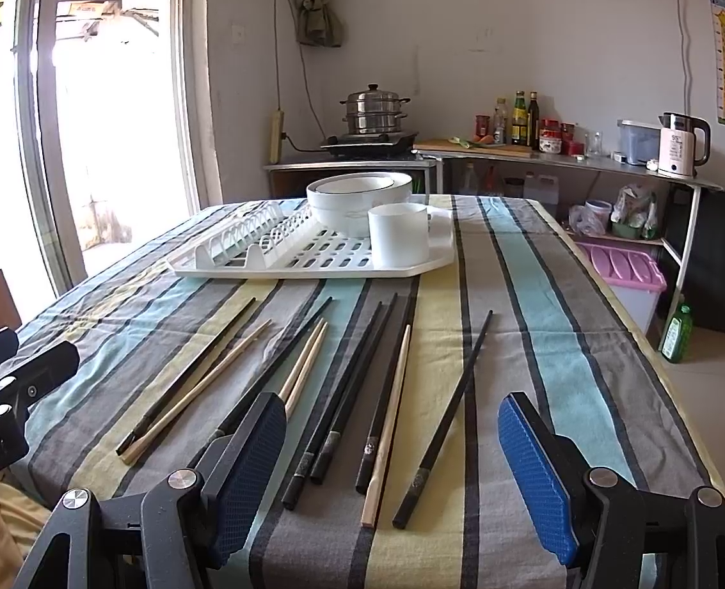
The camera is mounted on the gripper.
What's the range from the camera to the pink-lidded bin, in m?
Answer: 1.29
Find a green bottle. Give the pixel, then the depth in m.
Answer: [675, 335], 1.19 m
